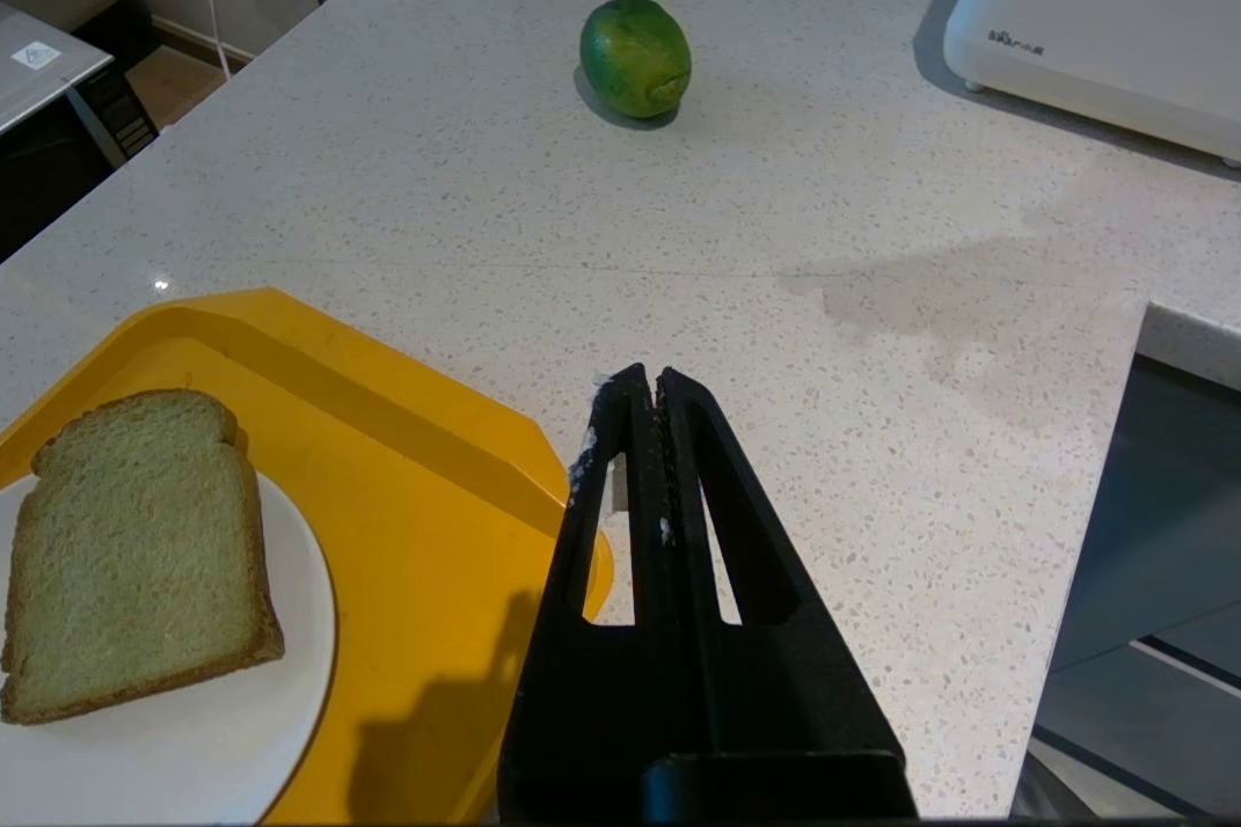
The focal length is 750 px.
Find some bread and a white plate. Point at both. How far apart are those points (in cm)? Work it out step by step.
Bread: at (141, 617), depth ≈ 31.3 cm
White plate: at (182, 756), depth ≈ 30.5 cm
Gap in the image plane ≈ 6.0 cm
Depth gap = 31.3 - 30.5 = 0.8 cm
Total distance = sqrt(gap in the image plane^2 + depth gap^2) = sqrt(6.0^2 + 0.8^2) = 6.1 cm
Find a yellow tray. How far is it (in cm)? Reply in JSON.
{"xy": [420, 473], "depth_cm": 37.5}
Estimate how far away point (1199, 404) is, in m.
0.47
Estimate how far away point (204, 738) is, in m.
0.31
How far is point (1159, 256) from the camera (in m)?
0.44
